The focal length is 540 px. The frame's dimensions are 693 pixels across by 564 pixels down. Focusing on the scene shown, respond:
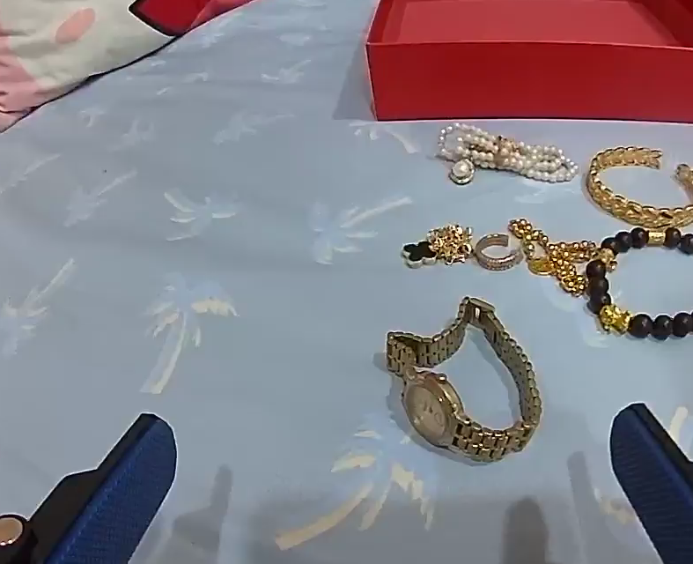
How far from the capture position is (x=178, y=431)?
0.171 meters

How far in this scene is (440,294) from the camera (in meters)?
0.199

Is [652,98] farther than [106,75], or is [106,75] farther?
[106,75]

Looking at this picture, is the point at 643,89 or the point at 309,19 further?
the point at 309,19

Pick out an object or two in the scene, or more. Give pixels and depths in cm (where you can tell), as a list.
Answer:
- gold chain (552,256)
- beaded bracelet (667,283)
- gold watch (464,380)
- red box (565,71): 26.4 cm

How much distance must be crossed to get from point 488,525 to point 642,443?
0.056 meters

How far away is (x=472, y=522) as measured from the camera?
0.444ft

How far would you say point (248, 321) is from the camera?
203mm

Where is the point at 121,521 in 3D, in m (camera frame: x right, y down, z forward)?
(-0.042, 0.045, 0.088)

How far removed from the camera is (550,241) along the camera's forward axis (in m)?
0.212

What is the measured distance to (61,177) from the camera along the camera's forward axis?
0.320 m

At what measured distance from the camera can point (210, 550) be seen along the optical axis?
13.9cm

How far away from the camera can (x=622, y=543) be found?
12.1 cm

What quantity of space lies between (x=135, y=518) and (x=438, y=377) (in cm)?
8.8

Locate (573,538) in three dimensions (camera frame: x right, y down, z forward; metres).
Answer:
(0.060, 0.070, 0.125)

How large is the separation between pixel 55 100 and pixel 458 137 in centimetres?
40.5

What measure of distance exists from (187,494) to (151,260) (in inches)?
4.75

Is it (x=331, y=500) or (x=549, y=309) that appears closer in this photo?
(x=331, y=500)
